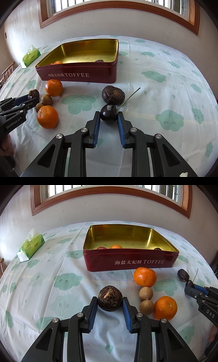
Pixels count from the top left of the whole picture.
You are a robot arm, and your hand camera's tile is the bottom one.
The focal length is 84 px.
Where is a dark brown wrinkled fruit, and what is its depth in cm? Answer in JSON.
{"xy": [110, 300], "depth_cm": 10.7}
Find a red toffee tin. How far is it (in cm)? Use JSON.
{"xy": [129, 261], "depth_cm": 16.0}
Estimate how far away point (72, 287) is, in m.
0.15
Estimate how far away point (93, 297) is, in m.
0.12
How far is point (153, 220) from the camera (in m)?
0.51
